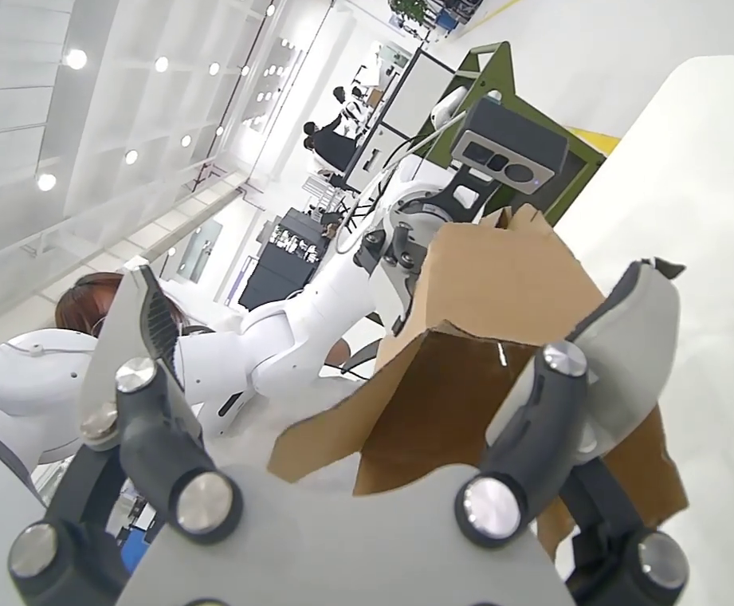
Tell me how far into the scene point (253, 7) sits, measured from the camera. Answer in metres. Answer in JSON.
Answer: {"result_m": 4.965}
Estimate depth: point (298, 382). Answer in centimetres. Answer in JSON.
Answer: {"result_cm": 53.3}
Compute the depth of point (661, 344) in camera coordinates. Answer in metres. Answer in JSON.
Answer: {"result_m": 0.081}
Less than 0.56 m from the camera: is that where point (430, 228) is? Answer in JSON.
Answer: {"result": true}
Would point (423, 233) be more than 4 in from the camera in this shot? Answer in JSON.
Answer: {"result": true}
